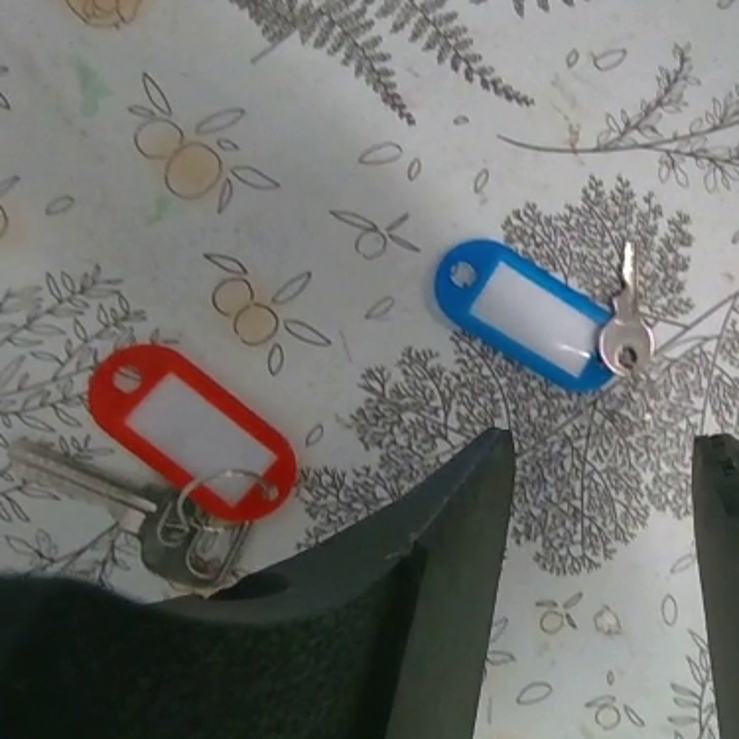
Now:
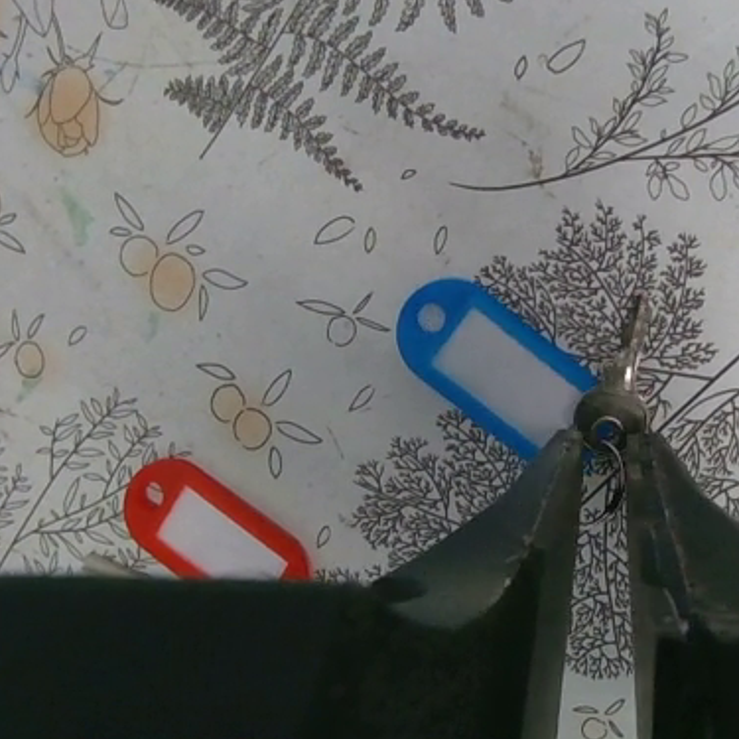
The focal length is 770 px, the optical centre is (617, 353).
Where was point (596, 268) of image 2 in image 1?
[609, 227]
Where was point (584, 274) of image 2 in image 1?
[599, 230]
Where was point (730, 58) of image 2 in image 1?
[729, 90]
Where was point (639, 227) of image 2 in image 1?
[648, 201]
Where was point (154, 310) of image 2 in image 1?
[165, 194]
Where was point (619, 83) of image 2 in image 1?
[648, 89]
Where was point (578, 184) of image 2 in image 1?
[605, 158]
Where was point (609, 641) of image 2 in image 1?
[576, 541]
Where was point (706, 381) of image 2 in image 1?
[683, 328]
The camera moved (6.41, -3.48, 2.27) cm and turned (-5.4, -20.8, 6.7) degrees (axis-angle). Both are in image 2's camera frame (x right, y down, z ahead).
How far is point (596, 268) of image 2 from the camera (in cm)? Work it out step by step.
Match in image 1: (609, 227)
Lens distortion: small
Without the rotation = (609, 227) rotated by (5.4, 20.8, -6.7) degrees = (882, 125)
Parallax in x = 882 - 596 = 286 px
Pixels from centre = 882 - 617 = 265 px
Depth = (focal length * move right - pixels from centre * move ahead) / parallax = (770 * 6.41 - 265 * 2.27) / 286 = (4935.7 - 601.55) / 286 = 4334.15 / 286 = 15.2 cm
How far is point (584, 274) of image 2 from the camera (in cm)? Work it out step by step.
Match in image 1: (599, 230)
Lens distortion: small
Without the rotation = (599, 230) rotated by (5.4, 20.8, -6.7) degrees = (871, 130)
Parallax in x = 871 - 584 = 287 px
Pixels from centre = 871 - 617 = 254 px
Depth = (focal length * move right - pixels from centre * move ahead) / parallax = (770 * 6.41 - 254 * 2.27) / 287 = (4935.7 - 576.58) / 287 = 4359.12 / 287 = 15.2 cm
